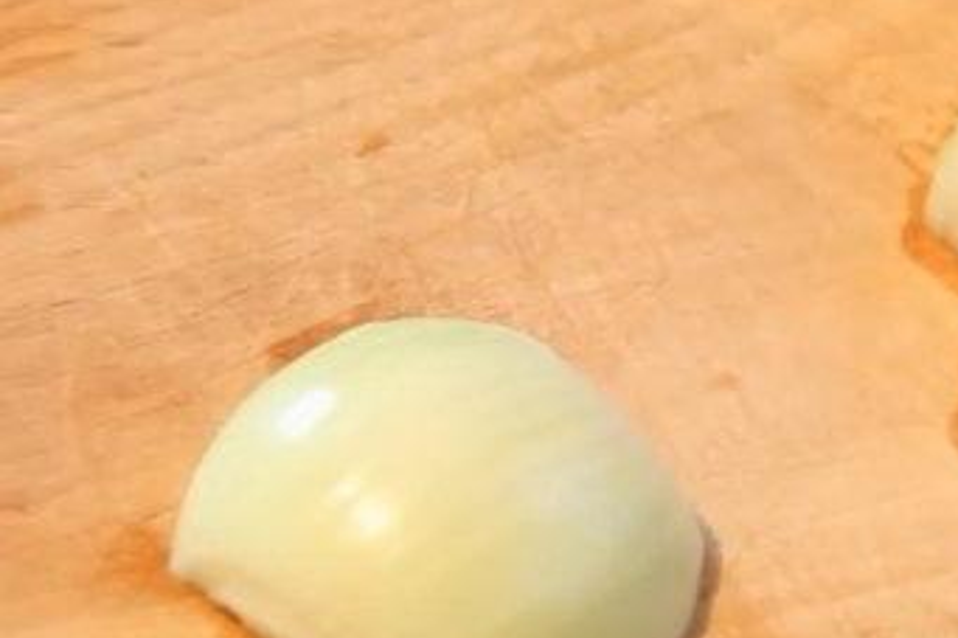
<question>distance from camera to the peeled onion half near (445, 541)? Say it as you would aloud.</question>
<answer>five hundred twenty millimetres</answer>
